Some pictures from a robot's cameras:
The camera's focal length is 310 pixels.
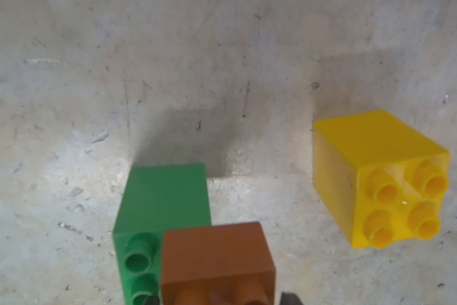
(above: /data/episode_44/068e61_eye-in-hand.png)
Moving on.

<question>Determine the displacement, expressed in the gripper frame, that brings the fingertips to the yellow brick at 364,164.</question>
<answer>Travel 44 mm right, 31 mm up and 23 mm forward.</answer>
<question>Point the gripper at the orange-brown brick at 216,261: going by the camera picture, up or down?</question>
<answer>Up, toward the orange-brown brick at 216,261.</answer>
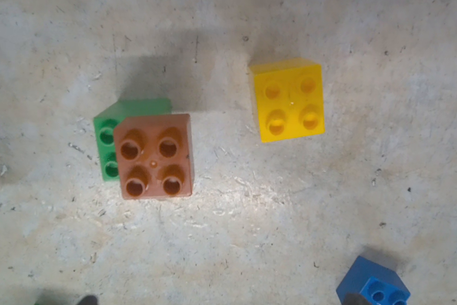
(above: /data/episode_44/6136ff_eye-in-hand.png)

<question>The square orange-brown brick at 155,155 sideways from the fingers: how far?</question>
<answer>Looks like 31 mm left.</answer>
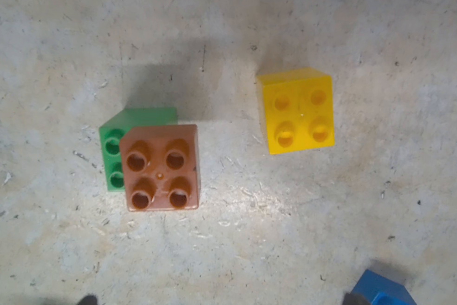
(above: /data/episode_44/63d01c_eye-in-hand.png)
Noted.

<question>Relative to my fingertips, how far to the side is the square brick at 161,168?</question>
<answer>I'd say 28 mm left.</answer>
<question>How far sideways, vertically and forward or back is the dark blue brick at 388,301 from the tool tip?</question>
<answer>101 mm right, 93 mm down and 67 mm forward from the fingertips.</answer>
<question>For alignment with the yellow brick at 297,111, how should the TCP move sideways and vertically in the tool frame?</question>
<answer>The move is 33 mm right and 27 mm up.</answer>
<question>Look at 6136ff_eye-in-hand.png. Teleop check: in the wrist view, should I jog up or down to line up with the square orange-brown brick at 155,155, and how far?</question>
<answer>It's 15 mm up.</answer>
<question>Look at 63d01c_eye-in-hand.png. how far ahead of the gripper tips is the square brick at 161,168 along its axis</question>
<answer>It's 49 mm.</answer>
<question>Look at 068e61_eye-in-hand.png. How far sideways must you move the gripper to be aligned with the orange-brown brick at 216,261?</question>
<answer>For the orange-brown brick at 216,261: 3 mm left.</answer>
